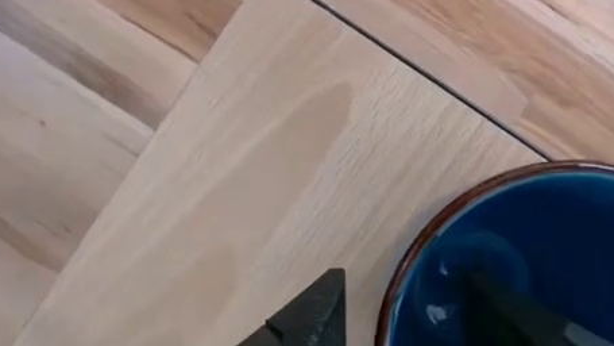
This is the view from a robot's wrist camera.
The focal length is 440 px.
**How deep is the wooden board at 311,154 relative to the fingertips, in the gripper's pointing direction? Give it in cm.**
10

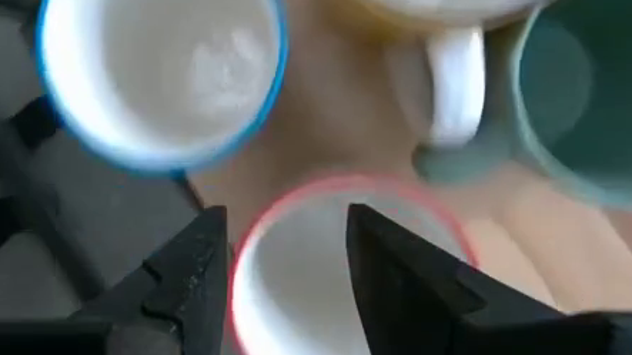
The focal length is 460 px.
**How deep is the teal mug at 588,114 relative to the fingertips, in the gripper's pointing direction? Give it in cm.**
14

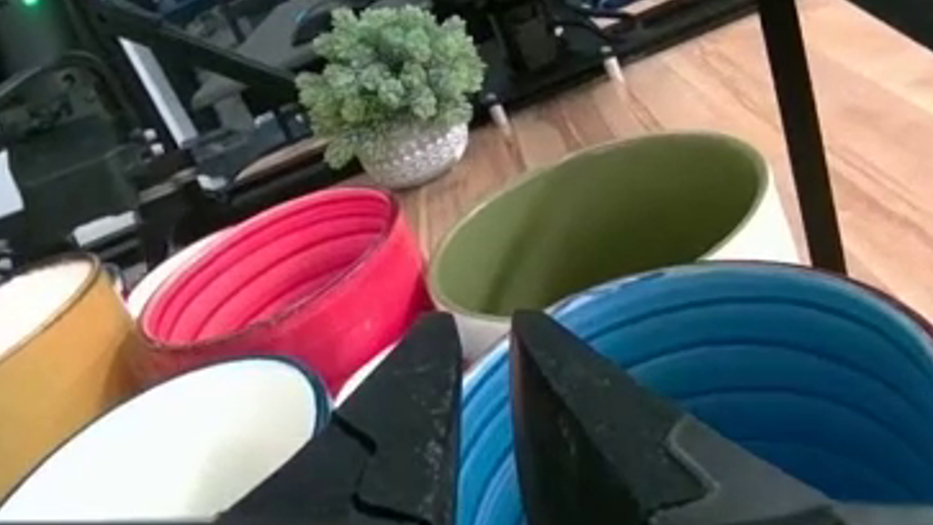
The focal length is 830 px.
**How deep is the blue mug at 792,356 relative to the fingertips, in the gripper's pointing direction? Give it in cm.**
3

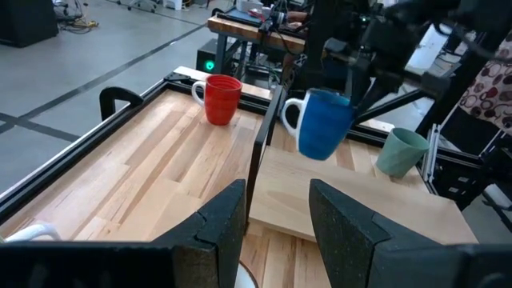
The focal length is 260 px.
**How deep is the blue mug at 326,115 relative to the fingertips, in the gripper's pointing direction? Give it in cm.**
30

